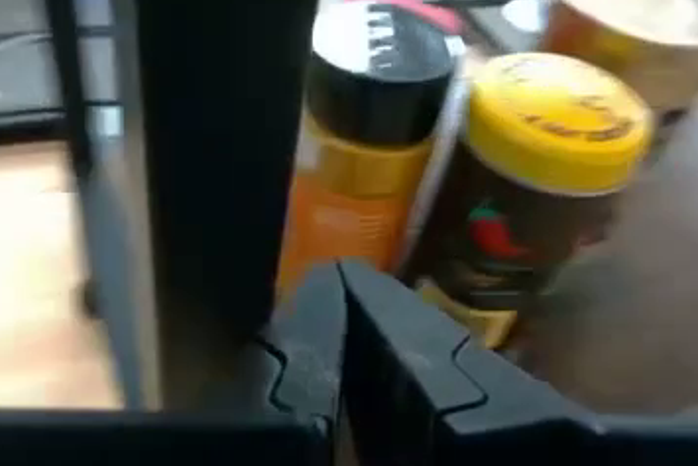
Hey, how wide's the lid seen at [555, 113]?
Close to 0.04 m.
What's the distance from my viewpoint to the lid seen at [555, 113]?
I'd estimate 0.16 m.
